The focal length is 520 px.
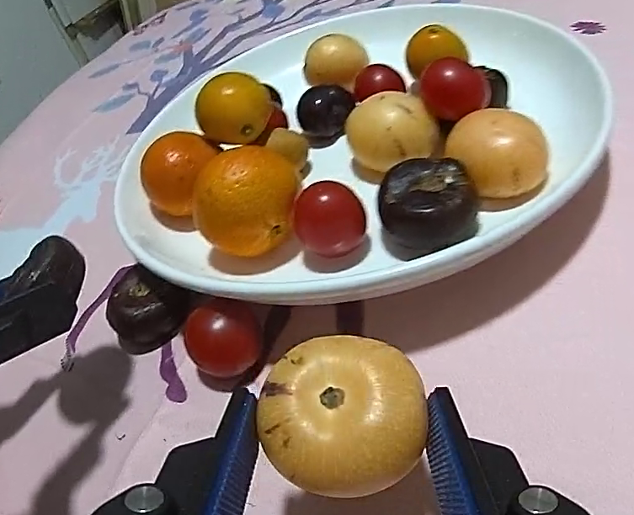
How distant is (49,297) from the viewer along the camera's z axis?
0.532 feet

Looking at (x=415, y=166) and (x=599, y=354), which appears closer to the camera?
(x=599, y=354)

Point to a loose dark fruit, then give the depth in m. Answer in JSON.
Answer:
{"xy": [145, 306], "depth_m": 0.217}

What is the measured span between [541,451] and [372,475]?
66 millimetres

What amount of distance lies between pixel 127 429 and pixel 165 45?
0.491 meters

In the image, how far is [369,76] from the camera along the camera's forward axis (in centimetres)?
26.7

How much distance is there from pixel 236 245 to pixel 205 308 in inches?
1.24

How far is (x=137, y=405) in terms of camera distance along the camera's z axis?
0.202 metres

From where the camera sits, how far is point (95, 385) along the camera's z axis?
0.217 metres

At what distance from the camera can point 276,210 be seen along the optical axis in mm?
205

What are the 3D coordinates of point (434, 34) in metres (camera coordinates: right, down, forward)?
(0.063, -0.123, 0.260)

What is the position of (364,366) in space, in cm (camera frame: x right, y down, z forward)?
(1.1, 2.5, 11.5)

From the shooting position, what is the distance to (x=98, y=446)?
19.2 cm

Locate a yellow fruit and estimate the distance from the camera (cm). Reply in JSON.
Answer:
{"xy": [341, 414], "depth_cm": 11.0}

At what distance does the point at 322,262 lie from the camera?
21.2cm

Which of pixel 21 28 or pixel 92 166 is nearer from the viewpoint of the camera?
pixel 92 166

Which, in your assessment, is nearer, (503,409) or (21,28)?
(503,409)

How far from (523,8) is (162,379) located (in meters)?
0.378

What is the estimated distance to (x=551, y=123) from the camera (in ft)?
0.749
